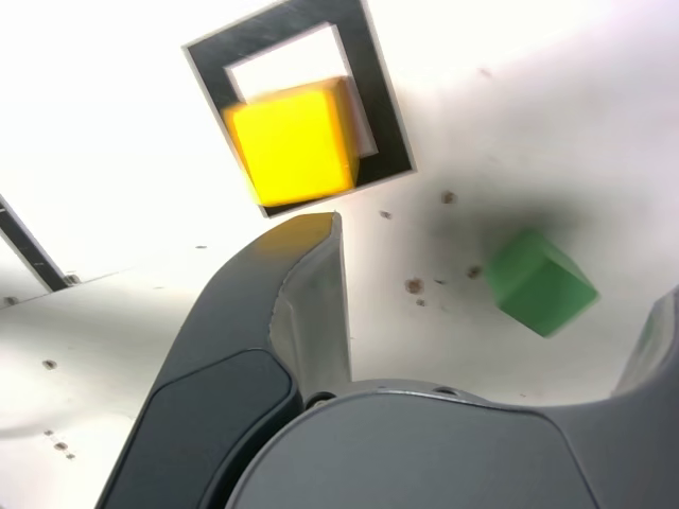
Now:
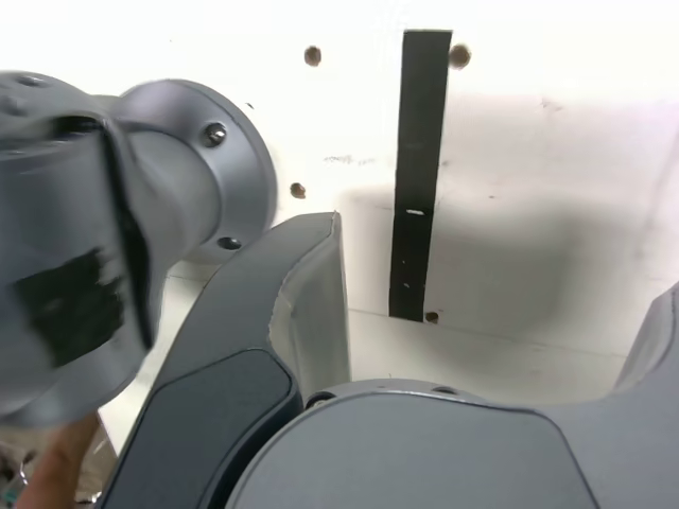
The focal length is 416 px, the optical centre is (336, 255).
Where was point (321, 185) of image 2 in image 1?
out of view
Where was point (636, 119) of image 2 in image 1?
[37, 93]
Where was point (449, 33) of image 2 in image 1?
out of view
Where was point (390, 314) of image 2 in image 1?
[51, 290]
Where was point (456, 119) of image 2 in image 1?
out of view
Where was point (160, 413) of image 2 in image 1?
on the gripper
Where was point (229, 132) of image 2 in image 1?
out of view
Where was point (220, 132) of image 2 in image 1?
out of view
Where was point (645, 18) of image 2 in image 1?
out of view
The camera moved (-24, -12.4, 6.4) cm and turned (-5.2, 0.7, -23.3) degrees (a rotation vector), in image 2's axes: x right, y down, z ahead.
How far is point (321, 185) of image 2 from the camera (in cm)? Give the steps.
Same point in image 1: out of view, so can't triangulate
Depth by eye ≈ 21.6 cm
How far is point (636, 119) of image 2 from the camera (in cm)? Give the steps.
Same point in image 1: (37, 93)
Lens distortion: small
Corrected for the turn = (37, 93) rotated by (5.2, -0.7, 23.3) degrees = (115, -68)
Parallax in x = 115 - 636 = -521 px
Pixels from centre = 115 - 336 = -221 px
Depth = (focal length × move right - pixels from centre × move ahead) / parallax = (416 × (-24) - (-221) × 6.4) / (-521) = (-9984 - (-1414.4)) / (-521) = -8569.6 / (-521) = 16.4 cm
